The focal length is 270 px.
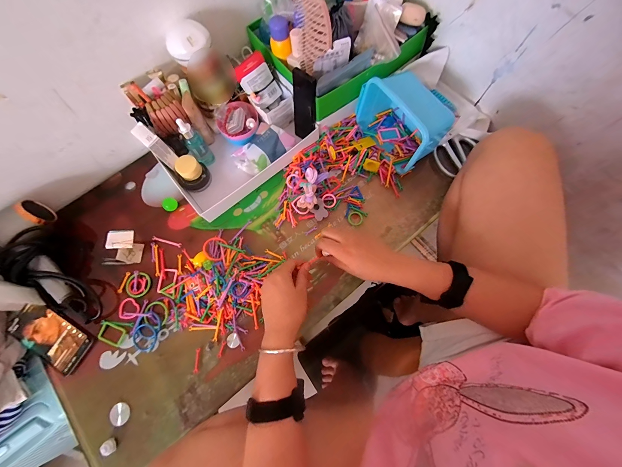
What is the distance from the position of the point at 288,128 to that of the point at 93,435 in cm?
67.2

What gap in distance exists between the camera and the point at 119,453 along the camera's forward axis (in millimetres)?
436

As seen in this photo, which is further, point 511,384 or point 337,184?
point 337,184

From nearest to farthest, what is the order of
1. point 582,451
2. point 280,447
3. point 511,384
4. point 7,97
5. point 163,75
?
1. point 582,451
2. point 511,384
3. point 280,447
4. point 7,97
5. point 163,75

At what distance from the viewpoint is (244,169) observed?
22.46 inches

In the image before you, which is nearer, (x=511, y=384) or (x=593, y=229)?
(x=511, y=384)

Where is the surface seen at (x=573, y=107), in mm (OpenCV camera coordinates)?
(437, -211, 444)

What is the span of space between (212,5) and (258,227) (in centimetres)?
40.4

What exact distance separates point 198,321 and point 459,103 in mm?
695

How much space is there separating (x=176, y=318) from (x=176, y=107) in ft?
1.267

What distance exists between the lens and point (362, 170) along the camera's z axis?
56.8 cm

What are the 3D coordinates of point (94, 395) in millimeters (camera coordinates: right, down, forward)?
(-376, 282, 462)

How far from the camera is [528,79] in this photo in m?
0.467

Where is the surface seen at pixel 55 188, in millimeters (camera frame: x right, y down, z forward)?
(-509, -90, 530)

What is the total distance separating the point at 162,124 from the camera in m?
0.489

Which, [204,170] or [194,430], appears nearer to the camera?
[194,430]

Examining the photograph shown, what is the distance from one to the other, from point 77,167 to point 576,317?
81.6 centimetres

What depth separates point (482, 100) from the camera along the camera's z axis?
553 millimetres

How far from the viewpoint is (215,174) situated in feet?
1.909

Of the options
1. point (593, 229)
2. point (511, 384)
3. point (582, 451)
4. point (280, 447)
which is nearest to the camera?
point (582, 451)

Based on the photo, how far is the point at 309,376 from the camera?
2.400 feet

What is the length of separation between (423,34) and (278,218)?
0.468 metres

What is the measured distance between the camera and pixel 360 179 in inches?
22.23
